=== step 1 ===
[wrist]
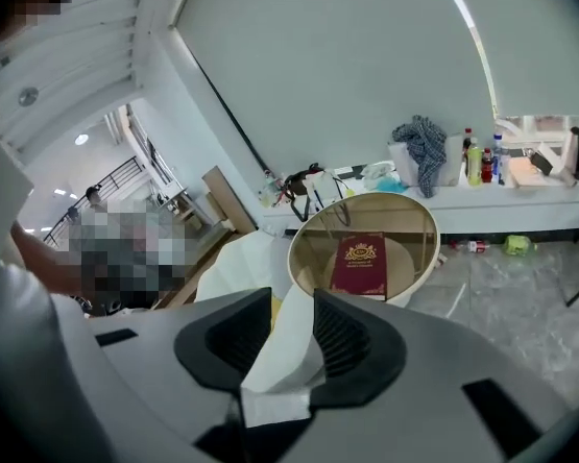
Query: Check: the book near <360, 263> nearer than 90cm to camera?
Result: yes
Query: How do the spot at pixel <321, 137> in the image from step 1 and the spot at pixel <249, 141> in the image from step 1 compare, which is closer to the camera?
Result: The spot at pixel <321, 137> in the image from step 1, it seems.
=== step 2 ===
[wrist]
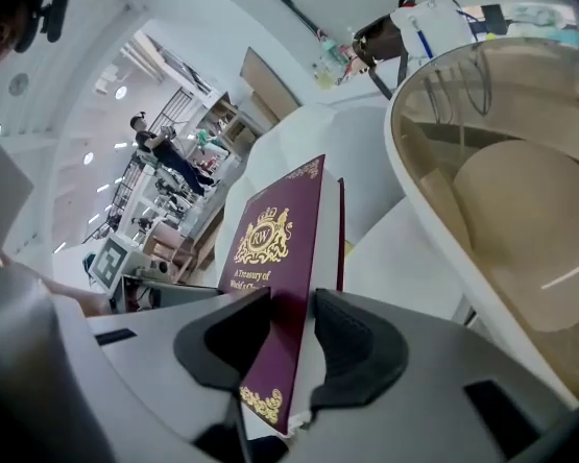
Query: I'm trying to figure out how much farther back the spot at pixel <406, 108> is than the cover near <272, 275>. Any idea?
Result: It's 6.1cm deeper.
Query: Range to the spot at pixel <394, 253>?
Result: The depth is 22.8cm.
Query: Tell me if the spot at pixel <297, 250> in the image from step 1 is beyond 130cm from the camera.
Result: no
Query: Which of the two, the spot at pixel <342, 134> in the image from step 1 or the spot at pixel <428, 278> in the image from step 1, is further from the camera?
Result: The spot at pixel <342, 134> in the image from step 1 sits farther back.
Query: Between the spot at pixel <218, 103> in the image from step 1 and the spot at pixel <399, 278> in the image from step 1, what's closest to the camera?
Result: The spot at pixel <399, 278> in the image from step 1, it seems.
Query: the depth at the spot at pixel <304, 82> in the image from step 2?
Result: Depth: 79.9cm.
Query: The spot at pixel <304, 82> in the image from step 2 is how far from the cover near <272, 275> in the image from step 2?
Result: Straight line: 124.8cm.
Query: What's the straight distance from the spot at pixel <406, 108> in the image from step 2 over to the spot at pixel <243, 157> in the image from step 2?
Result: About 222.1cm, straight-line.
